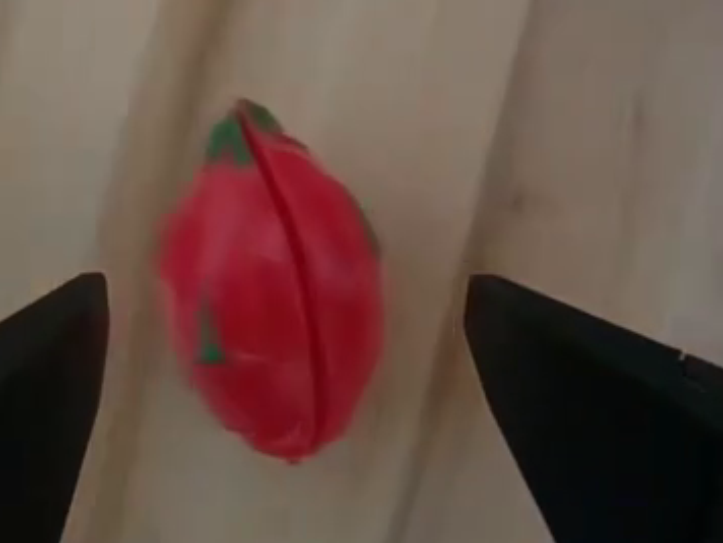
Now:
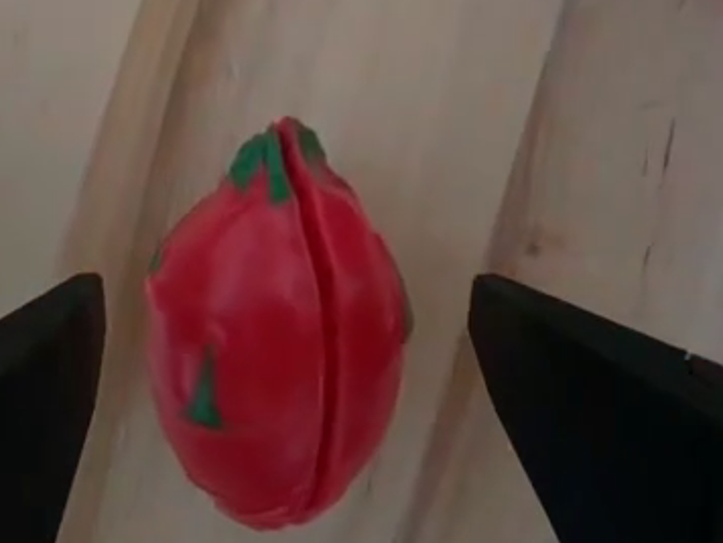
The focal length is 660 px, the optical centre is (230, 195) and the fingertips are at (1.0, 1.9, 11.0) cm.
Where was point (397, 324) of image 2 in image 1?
[366, 259]
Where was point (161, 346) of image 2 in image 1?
[171, 305]
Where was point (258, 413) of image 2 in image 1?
[256, 354]
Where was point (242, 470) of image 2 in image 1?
[251, 403]
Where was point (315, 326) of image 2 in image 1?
[290, 271]
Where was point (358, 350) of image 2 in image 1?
[337, 287]
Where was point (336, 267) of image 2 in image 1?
[299, 218]
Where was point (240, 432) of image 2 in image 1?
[243, 369]
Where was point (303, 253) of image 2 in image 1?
[271, 212]
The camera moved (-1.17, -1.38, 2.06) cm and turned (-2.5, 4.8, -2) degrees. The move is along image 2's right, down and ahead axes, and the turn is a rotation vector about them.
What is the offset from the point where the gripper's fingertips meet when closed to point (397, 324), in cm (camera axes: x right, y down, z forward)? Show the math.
Same point in image 1: (366, 259)
Lens distortion: small
Corrected for the turn = (366, 259) rotated by (2.5, -4.8, 2) degrees = (307, 233)
Shift in y = 233 − 324 = -91 px
Pixels from centre = 233 − 195 = 38 px
Depth = (focal length × move down − pixels from centre × move ahead) ÷ shift = (660 × (-1.38) − 38 × 2.06) ÷ (-91) = (-910.8 − 78.28) ÷ (-91) = -989.08 ÷ (-91) = 10.9 cm
Right of the camera = (x − centre x) × depth ÷ focal length = (397 − 230) × 10.9 ÷ 660 = 2.8 cm
Down from the camera = (y − centre y) × depth ÷ focal length = (324 − 195) × 10.9 ÷ 660 = 2.1 cm
Offset = (right, down, depth) − fingertips = (2.8, 2.1, 10.9) − (1.0, 1.9, 11.0) = (1.8, 0.2, -0.1) cm
Is that point where the fingertips would close? yes
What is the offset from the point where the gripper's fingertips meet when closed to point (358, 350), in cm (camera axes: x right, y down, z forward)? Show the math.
Same point in image 1: (337, 287)
Lens distortion: small
Corrected for the turn = (337, 287) rotated by (2.5, -4.8, 2) degrees = (278, 260)
Shift in y = 260 − 350 = -90 px
Pixels from centre = 260 − 195 = 65 px
Depth = (focal length × move down − pixels from centre × move ahead) ÷ shift = (660 × (-1.38) − 65 × 2.06) ÷ (-90) = (-910.8 − 133.9) ÷ (-90) = -1044.7 ÷ (-90) = 11.6 cm
Right of the camera = (x − centre x) × depth ÷ focal length = (358 − 230) × 11.6 ÷ 660 = 2.2 cm
Down from the camera = (y − centre y) × depth ÷ focal length = (350 − 195) × 11.6 ÷ 660 = 2.7 cm
Offset = (right, down, depth) − fingertips = (2.2, 2.7, 11.6) − (1.0, 1.9, 11.0) = (1.2, 0.8, 0.6) cm
Is that point where the fingertips would close? maybe
